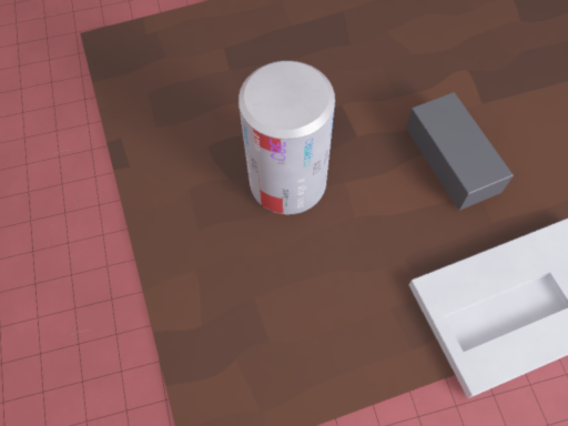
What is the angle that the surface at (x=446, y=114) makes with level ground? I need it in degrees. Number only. 0
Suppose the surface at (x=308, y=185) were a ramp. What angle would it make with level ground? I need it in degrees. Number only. 90
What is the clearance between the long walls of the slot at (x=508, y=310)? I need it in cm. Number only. 3
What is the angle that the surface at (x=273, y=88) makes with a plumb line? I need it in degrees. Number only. 90
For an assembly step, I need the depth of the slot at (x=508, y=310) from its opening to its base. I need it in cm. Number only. 1
